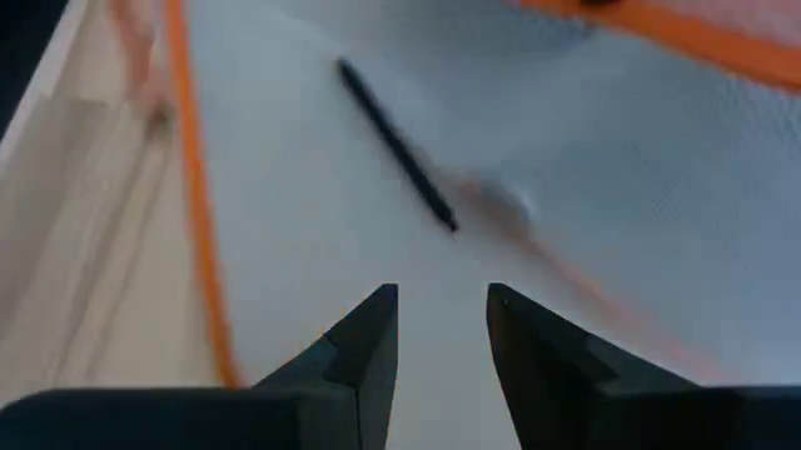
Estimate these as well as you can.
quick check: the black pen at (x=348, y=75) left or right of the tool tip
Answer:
Left.
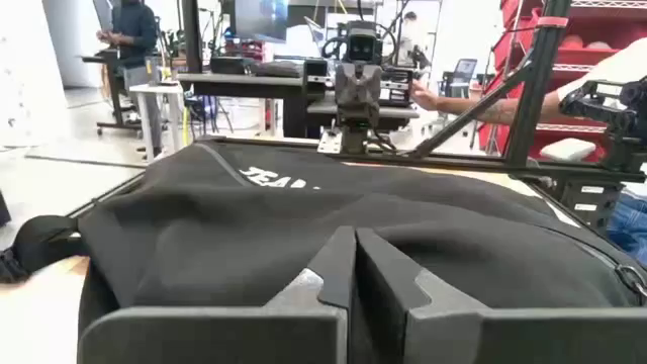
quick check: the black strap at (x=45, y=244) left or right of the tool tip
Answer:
Left.
